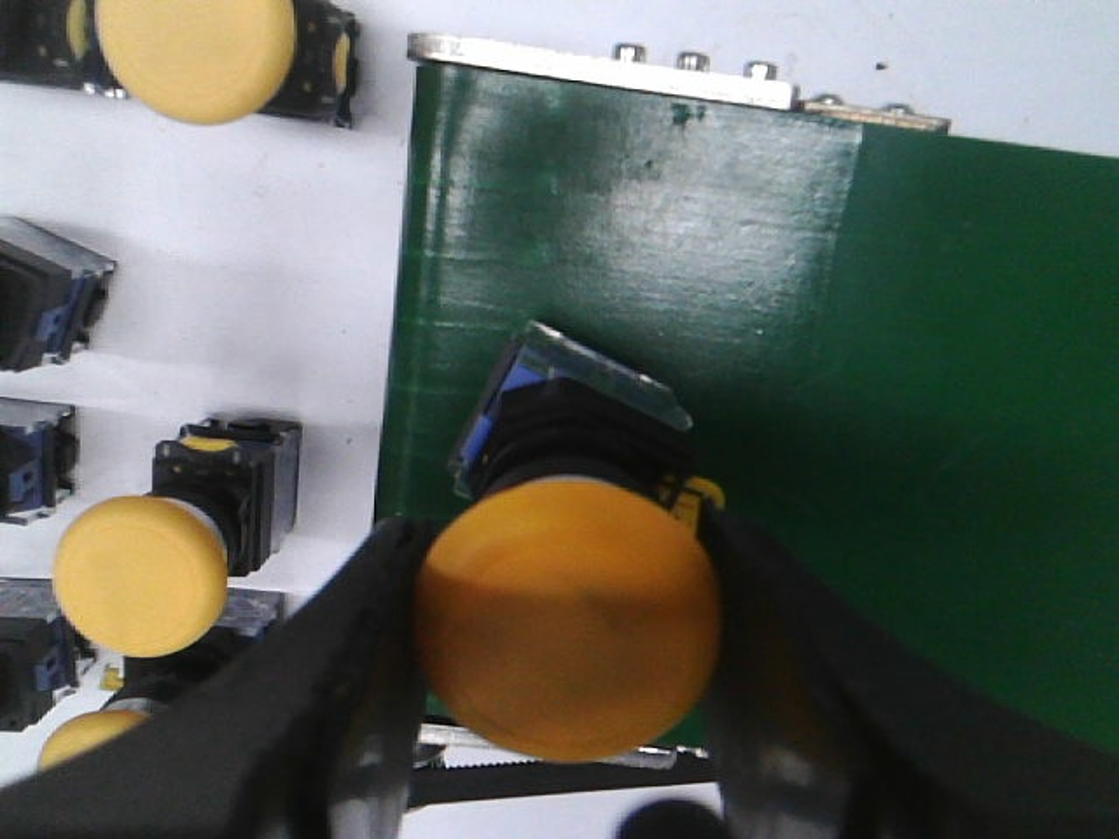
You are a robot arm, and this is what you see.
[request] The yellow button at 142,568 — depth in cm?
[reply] 19.8
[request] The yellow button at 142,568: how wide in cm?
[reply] 3.8
